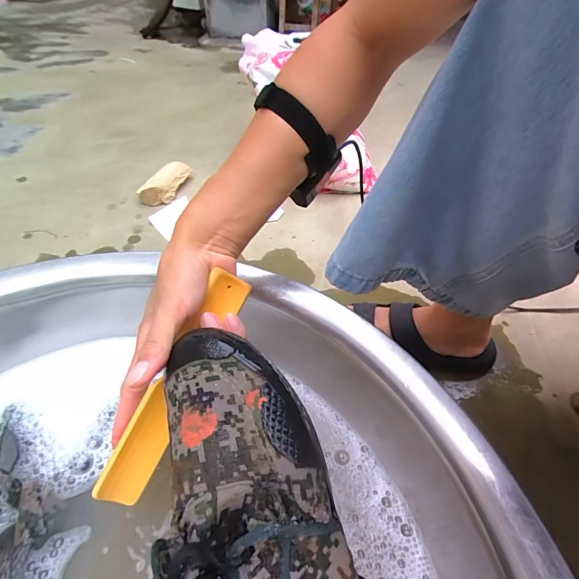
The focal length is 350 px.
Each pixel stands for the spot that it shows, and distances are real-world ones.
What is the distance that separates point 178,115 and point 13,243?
715mm

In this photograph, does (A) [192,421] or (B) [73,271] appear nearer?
(A) [192,421]

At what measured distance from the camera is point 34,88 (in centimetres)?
127.6

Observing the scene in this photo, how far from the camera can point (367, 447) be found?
0.365m

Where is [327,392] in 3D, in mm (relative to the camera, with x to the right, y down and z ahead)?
(48, 130, 443)

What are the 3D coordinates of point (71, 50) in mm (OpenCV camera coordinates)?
(-1025, -1127, 1648)

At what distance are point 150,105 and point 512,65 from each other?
1289 millimetres

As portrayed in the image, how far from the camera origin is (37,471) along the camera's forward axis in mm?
341

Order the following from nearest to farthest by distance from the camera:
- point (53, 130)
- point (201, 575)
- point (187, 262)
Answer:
point (201, 575) < point (187, 262) < point (53, 130)

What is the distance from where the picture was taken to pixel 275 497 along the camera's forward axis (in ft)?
0.731

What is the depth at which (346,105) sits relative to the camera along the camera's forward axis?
0.318m

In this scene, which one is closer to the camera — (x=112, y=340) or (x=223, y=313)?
(x=223, y=313)

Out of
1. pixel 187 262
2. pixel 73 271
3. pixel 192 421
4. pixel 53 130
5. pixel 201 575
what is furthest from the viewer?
pixel 53 130

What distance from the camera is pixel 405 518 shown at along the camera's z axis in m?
0.322

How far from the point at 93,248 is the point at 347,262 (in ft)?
1.916

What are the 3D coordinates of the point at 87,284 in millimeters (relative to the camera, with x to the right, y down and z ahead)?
(-239, -6, 413)

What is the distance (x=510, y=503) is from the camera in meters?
0.247

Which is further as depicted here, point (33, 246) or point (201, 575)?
point (33, 246)

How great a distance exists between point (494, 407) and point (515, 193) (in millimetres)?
383

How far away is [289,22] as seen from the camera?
1678mm

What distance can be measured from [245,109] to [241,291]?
1.118 m

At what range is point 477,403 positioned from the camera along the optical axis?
1.714 feet

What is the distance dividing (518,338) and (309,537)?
0.546 m
